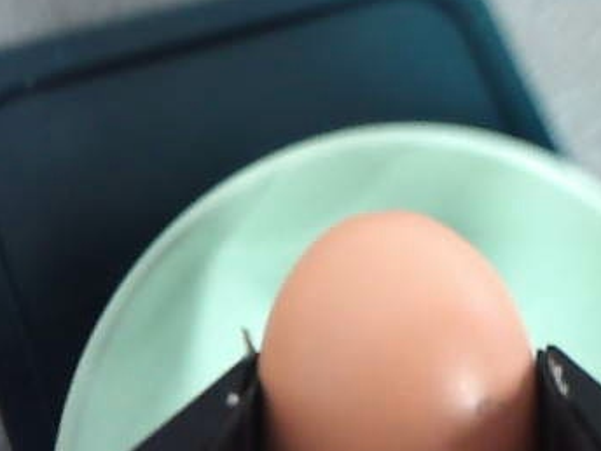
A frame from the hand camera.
Is the point at <359, 112> nearer the camera than the point at <379, 326> is? Return a boolean.
=> False
Guess how far the point at <248, 212> is from the lens. [cm]
=> 17.2
Compute the norm of the vector from the point at <399, 259> to the point at <359, 112>. [cm]
=> 12.7
For this image, determine the depth of the point at <399, 259>. [cm]
=> 11.2
Estimate the camera's range to the point at <238, 380>. [cm]
=> 11.8
How far from the point at <285, 21> is the point at <386, 65>? [cm]
=> 3.3
